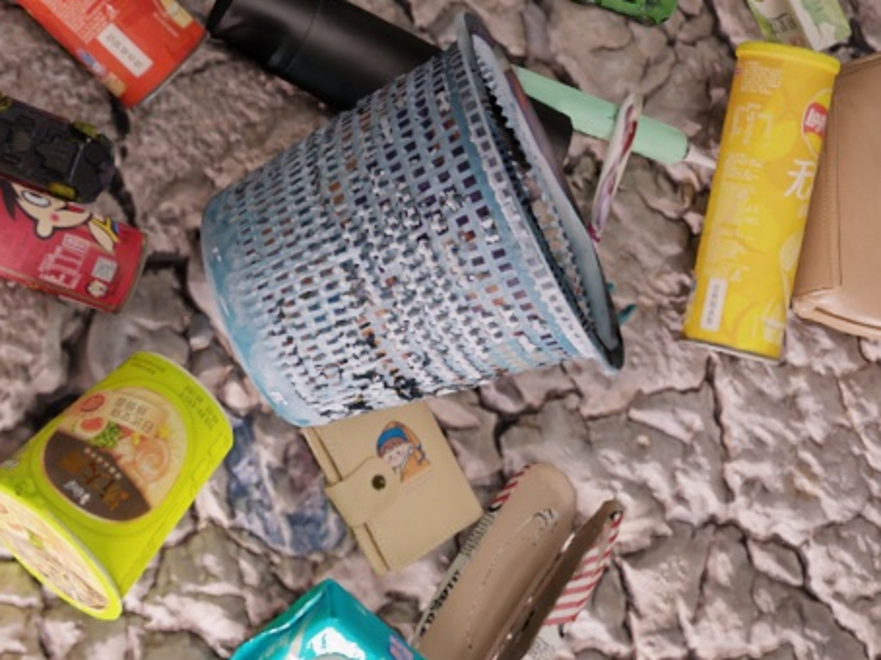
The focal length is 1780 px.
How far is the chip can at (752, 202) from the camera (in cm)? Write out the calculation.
Edge pixels: (790, 46), (730, 350)
Real size across the view ≈ 21.3 cm
Size in the image = √((790 - 730)² + (350 - 46)²) = 310 px
Distance = focal length × real size / size in the image = 1780 × 21.3 / 310 = 122.3 cm
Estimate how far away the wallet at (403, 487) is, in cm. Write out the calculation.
Edge pixels: (357, 415), (430, 554)
Real size across the view ≈ 9.9 cm
Size in the image = √((430 - 357)² + (554 - 415)²) = 157 px
Distance = focal length × real size / size in the image = 1780 × 9.9 / 157 = 112.2 cm
